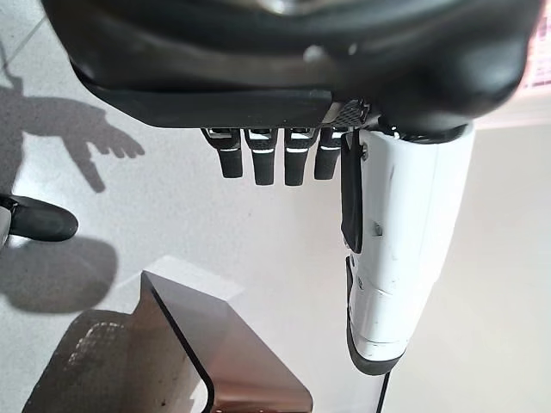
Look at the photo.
If you stretched a string from the spot at pixel (328, 372) straight to the spot at pixel (62, 264), how long would it be? Use centimeters.
Answer:
Around 107.4 centimetres.
quick q: the spot at pixel (62, 264) farther from cam than the spot at pixel (466, 324)? Answer yes or no.
Answer:
No.
Tell me the distance from the viewpoint to the spot at pixel (81, 206). Use centimeters.
Answer:
Around 50.2 centimetres.
